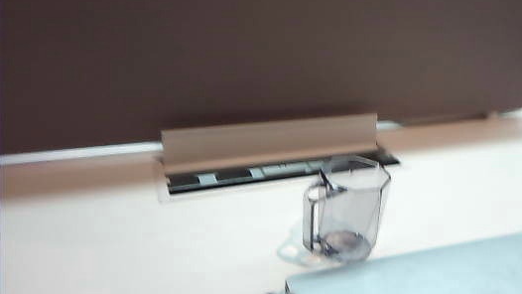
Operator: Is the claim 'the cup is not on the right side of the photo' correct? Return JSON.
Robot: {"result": "no"}
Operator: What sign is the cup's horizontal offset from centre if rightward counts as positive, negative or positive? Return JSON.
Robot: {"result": "positive"}
